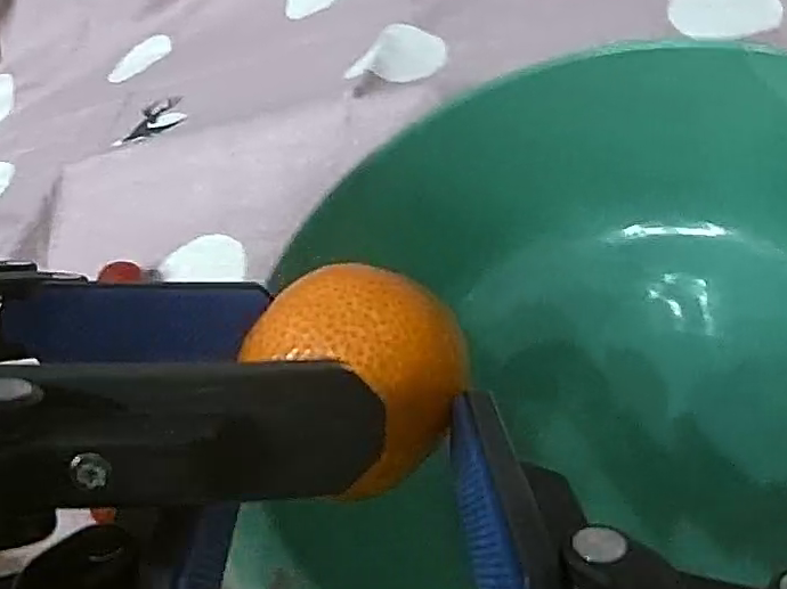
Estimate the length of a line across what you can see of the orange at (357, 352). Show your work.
Real size ≈ 3.8 cm
Endpoints: (302, 277), (430, 451)
Apparent size = √((430 − 302)² + (451 − 277)²) = 216 px
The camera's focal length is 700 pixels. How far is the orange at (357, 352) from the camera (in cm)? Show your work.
Depth = focal length × real size / apparent size = 700 × 3.8 / 216 = 12.3 cm
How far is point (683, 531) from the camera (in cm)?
17.3
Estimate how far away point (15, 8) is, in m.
0.694
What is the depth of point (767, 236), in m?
0.212
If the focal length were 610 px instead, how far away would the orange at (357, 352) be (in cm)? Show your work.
Depth = focal length × real size / apparent size = 610 × 3.8 / 216 = 10.7 cm
